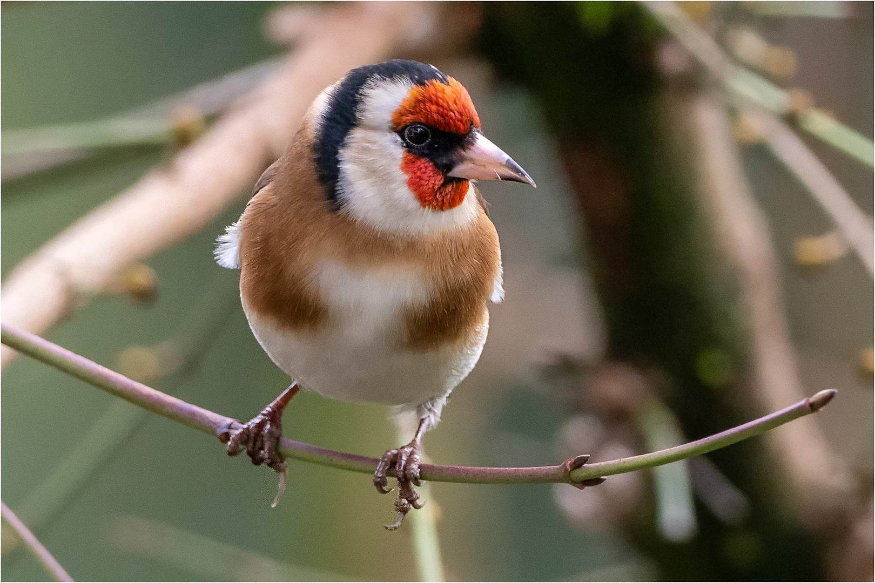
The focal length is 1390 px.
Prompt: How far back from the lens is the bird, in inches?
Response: 10.9 inches

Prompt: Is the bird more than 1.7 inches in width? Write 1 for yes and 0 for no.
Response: 1

